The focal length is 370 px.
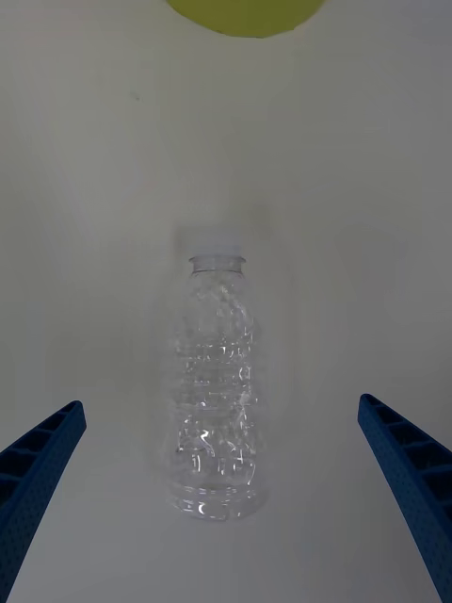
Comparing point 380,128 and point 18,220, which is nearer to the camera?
point 18,220

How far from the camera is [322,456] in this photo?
0.822 ft

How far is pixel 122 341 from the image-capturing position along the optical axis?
239 mm

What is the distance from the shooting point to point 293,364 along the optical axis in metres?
0.25

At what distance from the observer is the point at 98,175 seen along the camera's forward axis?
0.25m

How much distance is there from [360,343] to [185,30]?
26.0 cm

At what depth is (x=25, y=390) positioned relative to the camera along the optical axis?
0.23 m

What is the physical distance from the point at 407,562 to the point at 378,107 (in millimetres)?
331

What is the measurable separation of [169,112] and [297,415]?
22.9 cm

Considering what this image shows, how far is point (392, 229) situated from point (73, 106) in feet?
0.79

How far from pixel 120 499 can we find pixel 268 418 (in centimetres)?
10.7

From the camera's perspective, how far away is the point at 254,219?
10.35 inches

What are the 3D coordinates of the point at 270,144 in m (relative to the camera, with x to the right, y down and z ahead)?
(0.034, -0.116, 0.271)

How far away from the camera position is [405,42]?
0.29 meters

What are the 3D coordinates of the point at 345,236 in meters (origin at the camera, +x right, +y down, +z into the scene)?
(0.088, -0.049, 0.270)

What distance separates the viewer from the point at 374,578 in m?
0.25

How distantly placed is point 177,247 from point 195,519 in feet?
0.58

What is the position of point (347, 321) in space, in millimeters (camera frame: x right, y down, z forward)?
(87, 13, 262)

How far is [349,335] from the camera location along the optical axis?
0.856ft

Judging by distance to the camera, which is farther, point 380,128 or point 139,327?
point 380,128
